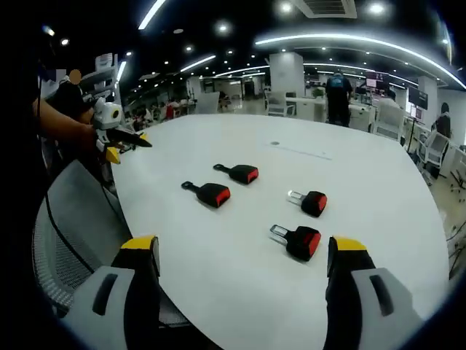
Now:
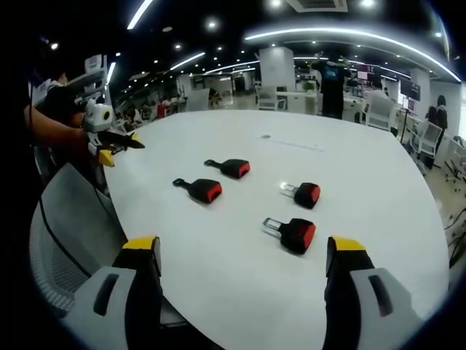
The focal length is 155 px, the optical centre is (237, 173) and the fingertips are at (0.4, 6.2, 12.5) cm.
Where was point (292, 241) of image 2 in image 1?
[297, 248]
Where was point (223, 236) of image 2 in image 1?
[229, 241]
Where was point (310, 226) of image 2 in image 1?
[316, 234]
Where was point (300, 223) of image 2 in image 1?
[306, 231]
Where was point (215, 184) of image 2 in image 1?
[224, 189]
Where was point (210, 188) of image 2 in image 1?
[219, 193]
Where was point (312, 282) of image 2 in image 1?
[314, 288]
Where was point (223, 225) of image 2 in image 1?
[230, 230]
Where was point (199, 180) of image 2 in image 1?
[208, 184]
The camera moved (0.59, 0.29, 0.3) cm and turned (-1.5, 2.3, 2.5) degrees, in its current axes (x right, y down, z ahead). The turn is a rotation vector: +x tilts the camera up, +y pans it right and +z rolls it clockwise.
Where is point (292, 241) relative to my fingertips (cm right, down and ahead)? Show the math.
In image 1: (297, 248)
Lens distortion: too large to triangulate
Depth: about 20.5 cm
Right of the camera: about 8.3 cm
Down from the camera: about 10.2 cm
Offset = (right, down, depth) - fingertips = (8.3, 10.2, 20.5) - (0.4, 6.2, 12.5) = (7.9, 4.0, 8.0) cm
Would closing now pinch that exact spot? no
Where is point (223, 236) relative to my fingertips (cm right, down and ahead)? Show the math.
In image 1: (229, 241)
Lens distortion: small
Corrected for the turn = (229, 241) rotated by (1.5, -2.3, -2.5) degrees = (226, 237)
Shift in x = 226 - 223 = 3 px, too small to triangulate
Depth: about 25.0 cm
Right of the camera: about -2.4 cm
Down from the camera: about 10.9 cm
Offset = (right, down, depth) - fingertips = (-2.4, 10.9, 25.0) - (0.4, 6.2, 12.5) = (-2.8, 4.7, 12.5) cm
Would closing now pinch that exact spot? no
